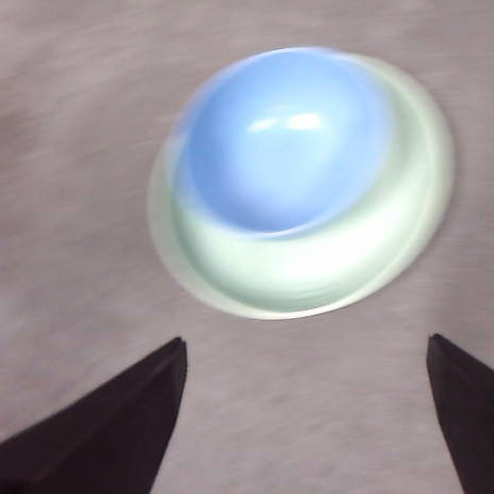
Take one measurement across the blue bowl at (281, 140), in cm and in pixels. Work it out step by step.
Physical span ≈ 13.0 cm
Edge pixels: (283, 50), (283, 235)
Span in pixels = 235 − 50 = 185 px
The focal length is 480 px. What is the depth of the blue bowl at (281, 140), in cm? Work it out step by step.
Distance = focal length × physical span / span in pixels = 480 × 13.0 / 185 = 33.7 cm
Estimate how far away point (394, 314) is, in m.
0.31
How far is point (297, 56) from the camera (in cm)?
33.7
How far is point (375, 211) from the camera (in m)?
0.33
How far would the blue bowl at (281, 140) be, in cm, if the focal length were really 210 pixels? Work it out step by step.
Distance = focal length × physical span / span in pixels = 210 × 13.0 / 185 = 14.8 cm
